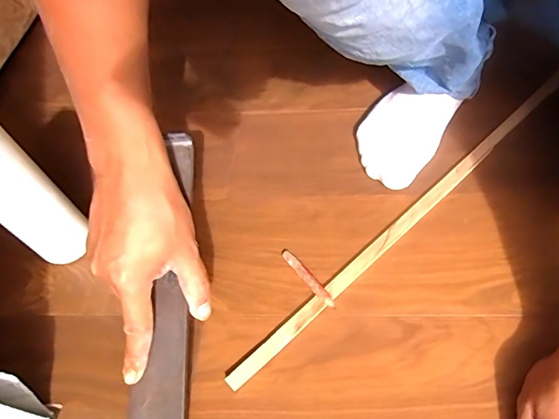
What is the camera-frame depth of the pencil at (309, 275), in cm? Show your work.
Edge pixels: (283, 250), (334, 307)
Physical size parallel to the image plane ≈ 8.1 cm
Size in the image = sqrt((334 - 283)^2 + (307 - 250)^2) = 76 px
Focal length ≈ 430 px
Distance from the camera = focal length * physical size / size in the image = 430 * 8.1 / 76 = 45.8 cm
